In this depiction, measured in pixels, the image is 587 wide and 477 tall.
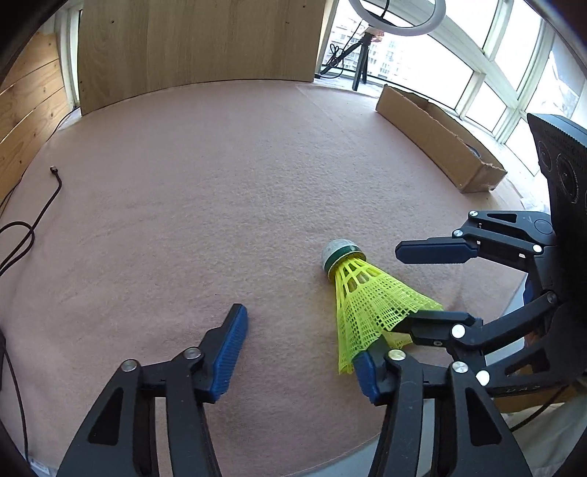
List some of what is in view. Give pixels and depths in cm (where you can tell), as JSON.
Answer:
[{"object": "black cable", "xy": [42, 214]}, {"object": "long cardboard box", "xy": [436, 139], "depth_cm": 27.9}, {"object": "pink felt mat", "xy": [219, 176], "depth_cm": 18.8}, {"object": "yellow mesh shuttlecock", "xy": [371, 297]}, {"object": "tripod", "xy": [371, 33]}]

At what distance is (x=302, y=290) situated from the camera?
0.143 m

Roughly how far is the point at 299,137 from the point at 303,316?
20.9cm

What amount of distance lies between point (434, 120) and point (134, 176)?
414 mm

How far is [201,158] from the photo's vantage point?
199 mm

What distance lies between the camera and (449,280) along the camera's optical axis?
0.557 ft

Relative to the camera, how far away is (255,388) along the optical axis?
0.105 metres

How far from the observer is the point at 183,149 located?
203 mm

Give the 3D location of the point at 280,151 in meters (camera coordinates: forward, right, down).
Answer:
(0.225, -0.015, -0.105)

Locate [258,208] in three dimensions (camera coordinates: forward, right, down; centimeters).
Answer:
(17.4, -2.9, -3.3)

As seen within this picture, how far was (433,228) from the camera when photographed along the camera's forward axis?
0.204 m

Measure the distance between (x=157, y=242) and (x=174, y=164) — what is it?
0.311 ft

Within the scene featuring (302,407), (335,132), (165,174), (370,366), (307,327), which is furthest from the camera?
(335,132)

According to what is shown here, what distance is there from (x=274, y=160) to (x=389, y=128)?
26.1 cm

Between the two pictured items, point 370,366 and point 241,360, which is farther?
point 241,360

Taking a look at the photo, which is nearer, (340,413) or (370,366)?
(370,366)

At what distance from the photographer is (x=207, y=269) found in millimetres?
138

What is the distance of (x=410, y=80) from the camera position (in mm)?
640
